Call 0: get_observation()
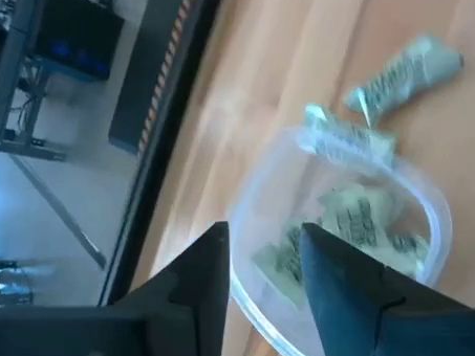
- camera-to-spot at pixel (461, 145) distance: 15.2 centimeters
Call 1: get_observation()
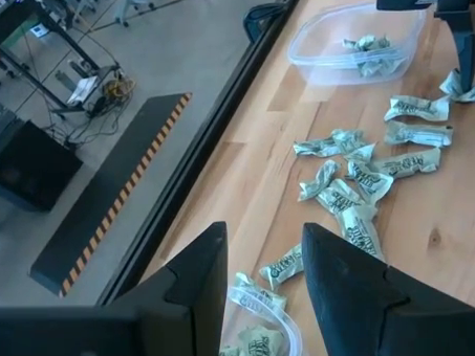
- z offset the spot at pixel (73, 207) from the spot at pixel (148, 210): 35.7 centimeters
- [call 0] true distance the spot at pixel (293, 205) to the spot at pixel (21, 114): 315.9 centimeters
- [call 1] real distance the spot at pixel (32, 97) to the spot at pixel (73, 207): 181.2 centimeters
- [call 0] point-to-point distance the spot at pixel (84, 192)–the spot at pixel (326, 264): 254.4 centimeters
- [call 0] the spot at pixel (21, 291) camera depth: 289.8 centimeters
